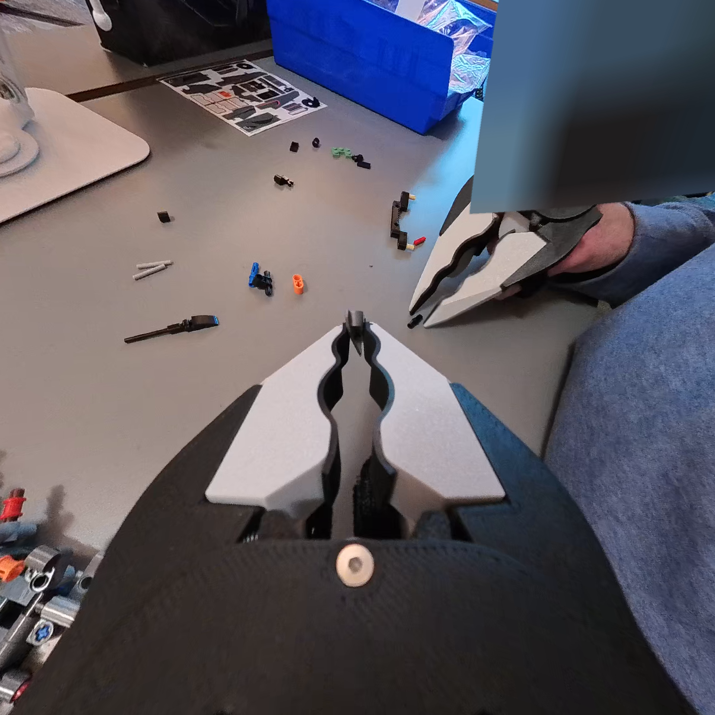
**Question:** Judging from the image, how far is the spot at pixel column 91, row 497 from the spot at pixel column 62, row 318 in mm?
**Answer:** 126

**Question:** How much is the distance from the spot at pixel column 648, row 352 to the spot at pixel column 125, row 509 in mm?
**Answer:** 307

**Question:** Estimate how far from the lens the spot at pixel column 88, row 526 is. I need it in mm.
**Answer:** 154

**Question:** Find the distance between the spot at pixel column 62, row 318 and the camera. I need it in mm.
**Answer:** 205

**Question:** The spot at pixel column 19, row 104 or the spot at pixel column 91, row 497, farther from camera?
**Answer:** spot at pixel column 19, row 104

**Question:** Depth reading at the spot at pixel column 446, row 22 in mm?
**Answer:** 429

